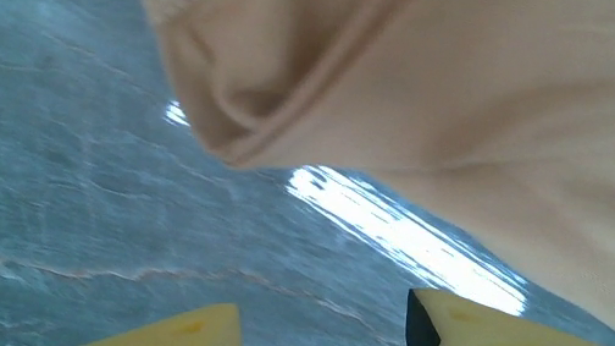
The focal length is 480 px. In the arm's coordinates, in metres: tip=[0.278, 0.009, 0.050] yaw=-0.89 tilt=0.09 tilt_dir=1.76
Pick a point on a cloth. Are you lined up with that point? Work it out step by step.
Cloth: pixel (472, 22)
Going straight down, the gripper lands at: (334, 204)
Offset right in the image ≈ 0.031 m
Offset up in the image ≈ 0.049 m
Image right, in the arm's axes = (cos(yaw), sin(yaw)) = (cos(-0.89), sin(-0.89)) = (0.629, -0.777)
Image up, in the arm's axes = (-sin(yaw), cos(yaw)) = (0.777, 0.629)
Move = offset right × image right + offset up × image up = 0.031 × (0.629, -0.777) + 0.049 × (0.777, 0.629) = (0.058, 0.007) m
Target = tip + move = (0.278, 0.009) + (0.058, 0.007) = (0.336, 0.016) m
Distance to move = √(0.058² + 0.007²) = 0.058 m
Lined up (within 0.02 m)? 0.058 ≥ 0.02, so no
